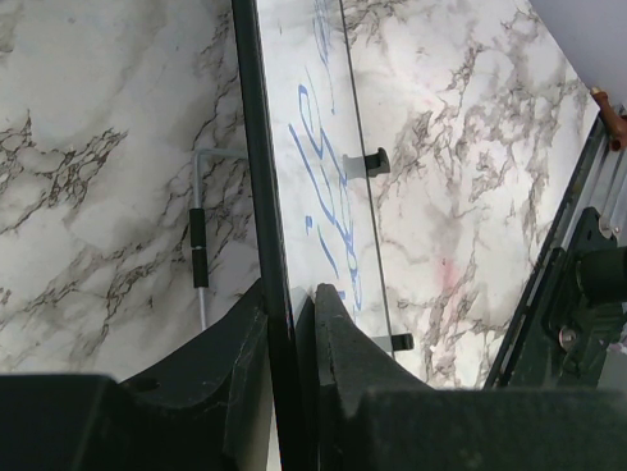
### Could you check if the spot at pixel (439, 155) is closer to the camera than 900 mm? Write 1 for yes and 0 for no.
1

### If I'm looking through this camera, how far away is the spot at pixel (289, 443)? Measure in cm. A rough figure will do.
It's roughly 11 cm from the lens.

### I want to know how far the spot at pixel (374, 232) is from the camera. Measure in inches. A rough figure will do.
Its depth is about 17 in.

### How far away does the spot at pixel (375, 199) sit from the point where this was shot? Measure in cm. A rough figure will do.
I'd say 45 cm.

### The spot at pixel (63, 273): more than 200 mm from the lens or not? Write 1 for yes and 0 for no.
1

